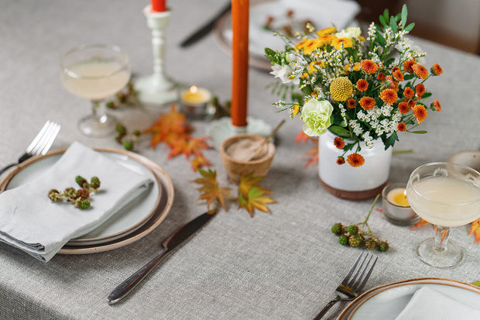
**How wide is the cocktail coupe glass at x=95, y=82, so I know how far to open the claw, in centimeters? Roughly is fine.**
roughly 11 cm

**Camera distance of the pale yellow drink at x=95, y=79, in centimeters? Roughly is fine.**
I'd estimate 123 cm.

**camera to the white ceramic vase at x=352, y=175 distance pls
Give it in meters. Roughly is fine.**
The depth is 1.13 m.

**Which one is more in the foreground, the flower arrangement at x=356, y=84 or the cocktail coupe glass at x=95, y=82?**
The flower arrangement is closer.

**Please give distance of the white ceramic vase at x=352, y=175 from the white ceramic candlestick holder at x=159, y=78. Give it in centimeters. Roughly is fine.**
Around 43 cm, point to point.

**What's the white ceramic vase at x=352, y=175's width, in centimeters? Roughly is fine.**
10 cm or so.

